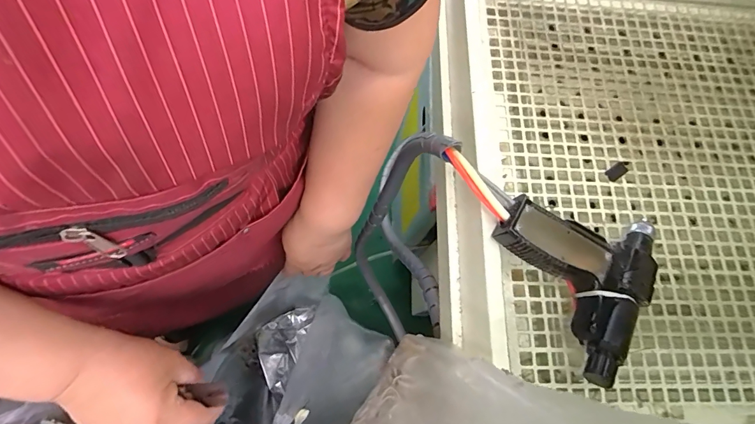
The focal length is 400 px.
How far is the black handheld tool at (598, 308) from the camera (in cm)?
32.5
